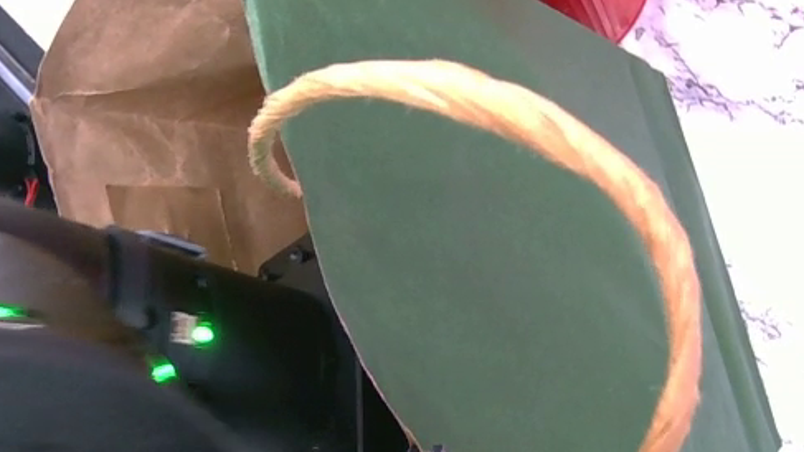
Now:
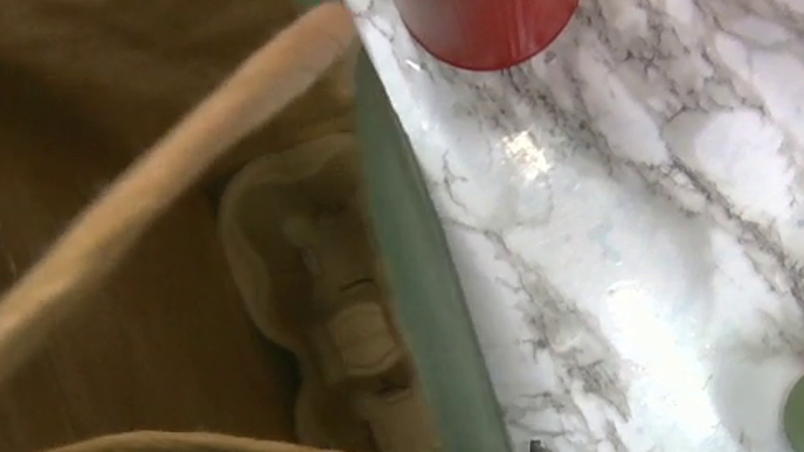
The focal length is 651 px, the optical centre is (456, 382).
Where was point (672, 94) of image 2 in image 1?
[775, 20]
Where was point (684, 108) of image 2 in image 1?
[792, 28]
